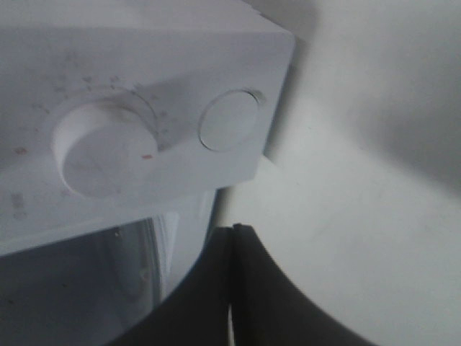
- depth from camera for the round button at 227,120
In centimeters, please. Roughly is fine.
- From the lens, the round button at 227,120 is about 18 centimeters away.
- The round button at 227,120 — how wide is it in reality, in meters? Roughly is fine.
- The width across the round button at 227,120 works out to 0.04 meters.
